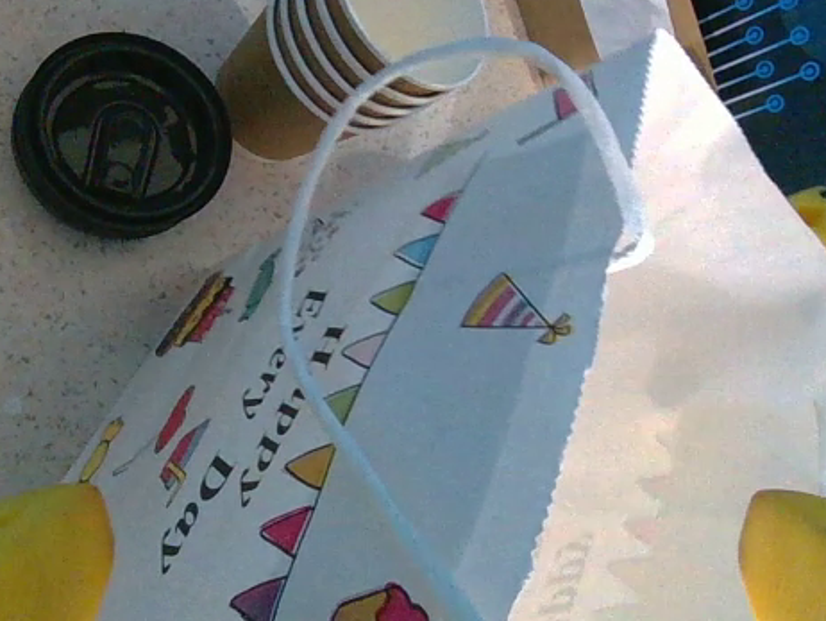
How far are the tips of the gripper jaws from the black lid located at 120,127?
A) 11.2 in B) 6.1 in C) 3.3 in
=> A
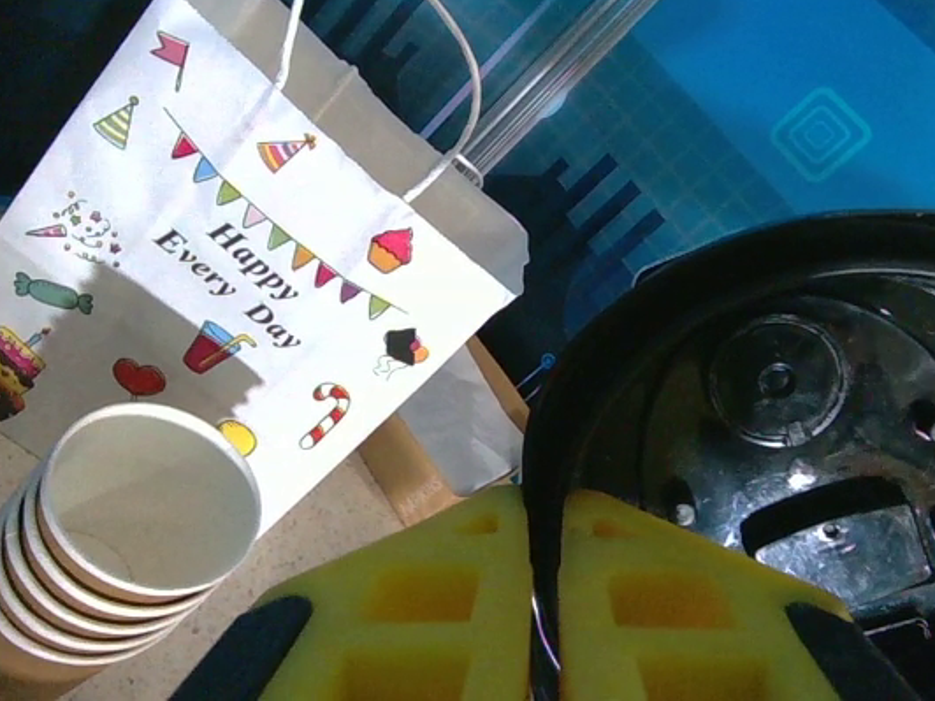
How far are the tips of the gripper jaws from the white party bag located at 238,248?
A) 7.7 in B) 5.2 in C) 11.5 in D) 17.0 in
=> C
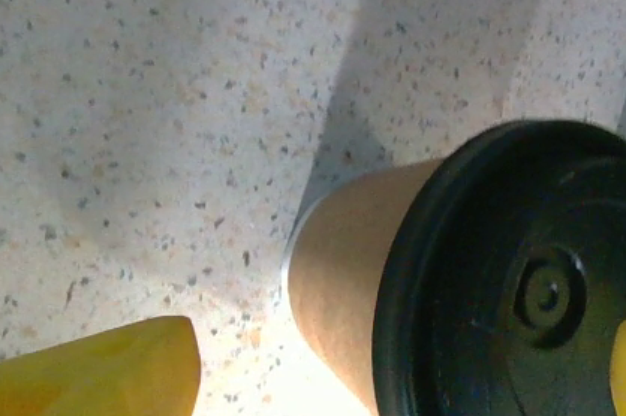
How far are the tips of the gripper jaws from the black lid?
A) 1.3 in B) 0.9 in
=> A
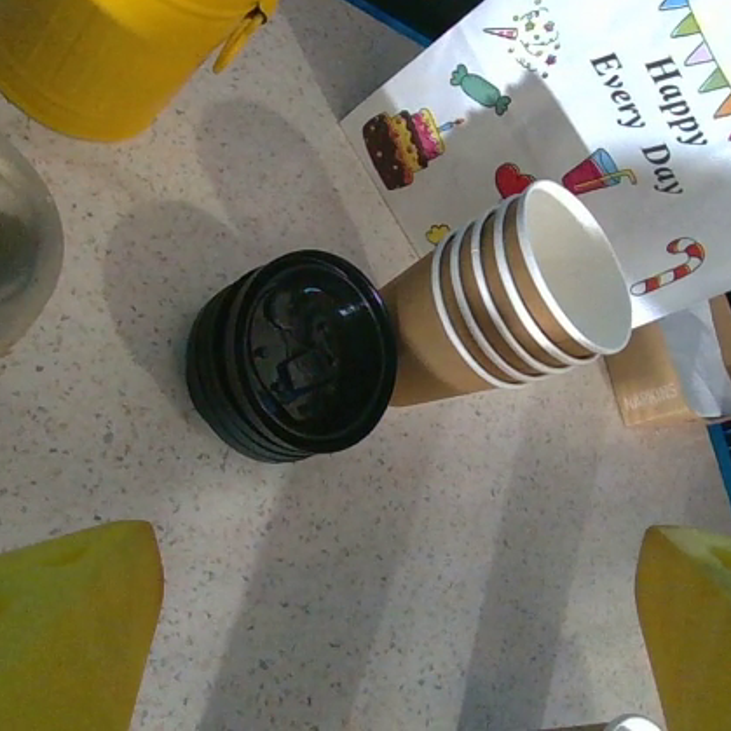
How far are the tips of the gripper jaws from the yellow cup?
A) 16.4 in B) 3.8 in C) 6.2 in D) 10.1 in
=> D
